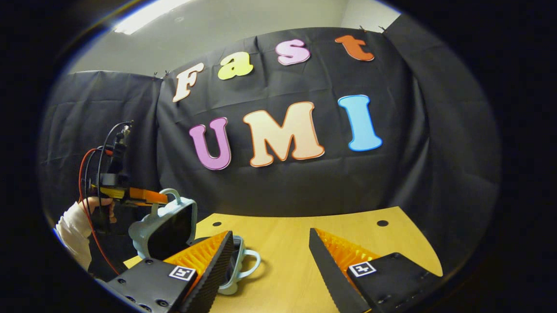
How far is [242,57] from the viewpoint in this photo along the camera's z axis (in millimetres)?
858

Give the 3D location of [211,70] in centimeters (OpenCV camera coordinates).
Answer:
(-46.4, -71.1, 87.5)

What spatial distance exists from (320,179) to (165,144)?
102.8 cm

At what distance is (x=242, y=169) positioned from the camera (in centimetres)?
80.5

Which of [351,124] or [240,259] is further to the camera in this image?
[351,124]

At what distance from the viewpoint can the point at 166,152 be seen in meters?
0.87

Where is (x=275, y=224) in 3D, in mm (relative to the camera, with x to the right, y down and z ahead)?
(-13, 388, 717)

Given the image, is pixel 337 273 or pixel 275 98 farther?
pixel 275 98

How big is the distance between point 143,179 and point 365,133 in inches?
53.47

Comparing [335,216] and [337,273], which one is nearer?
[337,273]

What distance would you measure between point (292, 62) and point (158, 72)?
141.2 cm

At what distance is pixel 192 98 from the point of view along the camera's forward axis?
87.1cm

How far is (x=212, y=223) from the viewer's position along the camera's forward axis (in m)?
0.78

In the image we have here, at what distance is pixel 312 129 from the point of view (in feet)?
2.34

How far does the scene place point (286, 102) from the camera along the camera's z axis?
29.84 inches

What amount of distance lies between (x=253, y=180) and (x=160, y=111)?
0.96 m

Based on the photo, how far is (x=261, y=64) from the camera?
818 millimetres

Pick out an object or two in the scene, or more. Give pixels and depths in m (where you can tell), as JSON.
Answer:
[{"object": "yellow worktop", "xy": [299, 239], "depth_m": 0.554}, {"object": "pale blue suitcase", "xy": [168, 229]}]
